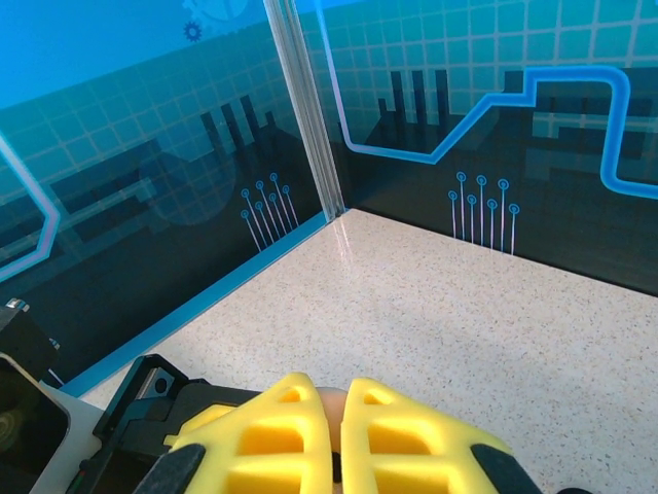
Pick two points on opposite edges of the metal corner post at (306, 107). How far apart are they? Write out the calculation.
True span ≈ 5.3 cm
Opposite edges: (294, 111), (319, 104)
Span in pixels = √((319 - 294)² + (111 - 104)²) = 26 px
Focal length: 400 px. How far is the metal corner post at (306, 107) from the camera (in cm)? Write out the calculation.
Distance = focal length · true span / span in pixels = 400 · 5.3 / 26 = 81.5 cm
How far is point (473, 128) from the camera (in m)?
0.609
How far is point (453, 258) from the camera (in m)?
0.698
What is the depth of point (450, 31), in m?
0.557
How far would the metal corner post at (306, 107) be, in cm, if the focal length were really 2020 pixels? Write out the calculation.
Distance = focal length · true span / span in pixels = 2020 · 5.3 / 26 = 411.8 cm
